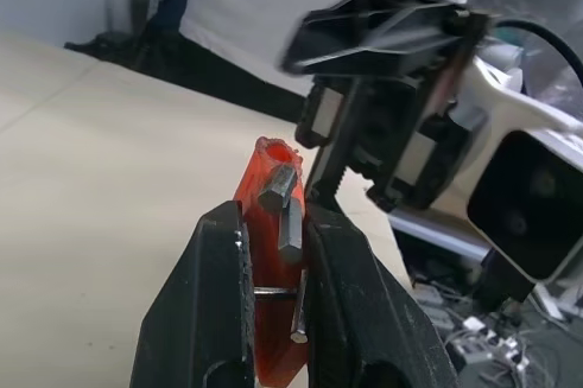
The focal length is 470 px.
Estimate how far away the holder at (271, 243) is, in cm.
9.5
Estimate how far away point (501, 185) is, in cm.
16.7
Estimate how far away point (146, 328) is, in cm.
6.7
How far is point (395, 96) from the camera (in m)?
0.170
